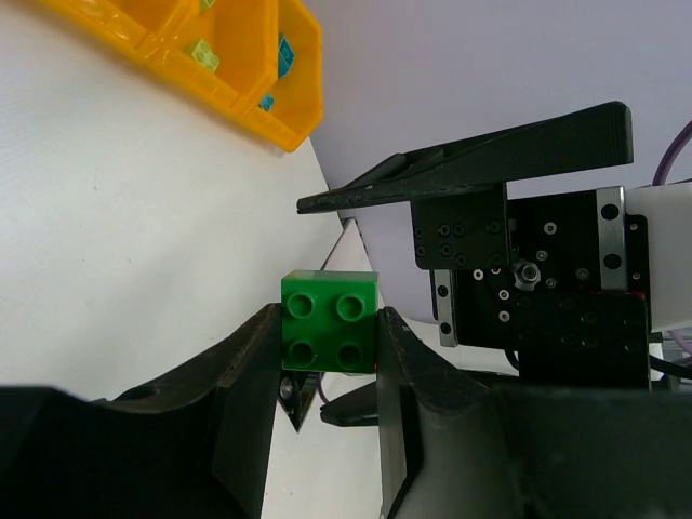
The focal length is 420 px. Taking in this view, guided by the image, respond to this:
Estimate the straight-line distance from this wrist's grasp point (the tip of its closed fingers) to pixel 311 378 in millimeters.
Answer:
525

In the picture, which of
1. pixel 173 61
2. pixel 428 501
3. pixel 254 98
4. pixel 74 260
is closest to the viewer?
pixel 428 501

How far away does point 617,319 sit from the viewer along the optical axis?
16.6 cm

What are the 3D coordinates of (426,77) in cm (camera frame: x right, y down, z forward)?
(12.7, -28.4, 63.2)

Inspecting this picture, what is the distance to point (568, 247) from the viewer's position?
7.25 inches

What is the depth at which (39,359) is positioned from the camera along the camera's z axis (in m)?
0.31

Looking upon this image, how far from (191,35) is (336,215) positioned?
0.38m

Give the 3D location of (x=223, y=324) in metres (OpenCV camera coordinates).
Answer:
(-0.136, 0.067, 0.483)

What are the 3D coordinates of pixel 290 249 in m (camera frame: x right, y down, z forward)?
(-0.076, -0.025, 0.620)

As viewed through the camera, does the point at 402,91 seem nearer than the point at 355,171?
Yes

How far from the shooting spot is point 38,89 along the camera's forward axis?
317mm

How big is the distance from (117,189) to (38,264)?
0.10m

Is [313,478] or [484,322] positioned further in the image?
[313,478]

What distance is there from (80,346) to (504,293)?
319 millimetres

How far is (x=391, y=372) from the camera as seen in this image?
0.10m

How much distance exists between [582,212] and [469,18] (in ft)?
1.67

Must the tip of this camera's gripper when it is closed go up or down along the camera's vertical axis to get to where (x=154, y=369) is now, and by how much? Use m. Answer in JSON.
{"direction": "down", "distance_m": 0.080}

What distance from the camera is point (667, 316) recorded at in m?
0.17

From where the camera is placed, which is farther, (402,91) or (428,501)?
(402,91)

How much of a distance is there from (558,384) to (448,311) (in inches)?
2.36

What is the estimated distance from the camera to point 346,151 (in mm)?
743

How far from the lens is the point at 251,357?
97 mm

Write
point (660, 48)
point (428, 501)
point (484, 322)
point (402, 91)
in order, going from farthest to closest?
point (402, 91) > point (660, 48) > point (484, 322) > point (428, 501)

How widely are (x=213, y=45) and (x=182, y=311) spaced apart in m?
0.31

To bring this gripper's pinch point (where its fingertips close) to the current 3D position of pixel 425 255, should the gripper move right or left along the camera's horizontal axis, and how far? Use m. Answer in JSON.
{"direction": "right", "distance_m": 0.048}

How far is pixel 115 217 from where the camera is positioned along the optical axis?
0.37 m

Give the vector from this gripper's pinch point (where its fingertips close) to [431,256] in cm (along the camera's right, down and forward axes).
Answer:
(5.1, -2.2, 6.5)
